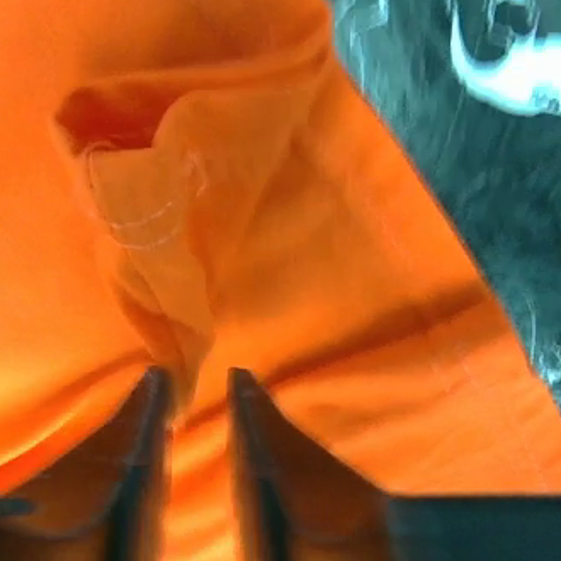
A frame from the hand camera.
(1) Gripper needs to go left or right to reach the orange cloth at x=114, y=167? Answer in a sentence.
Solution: To bring the tool in line with the orange cloth, nudge it left.
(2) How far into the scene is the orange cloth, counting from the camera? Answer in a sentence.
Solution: The range from the camera to the orange cloth is 12.7 centimeters.
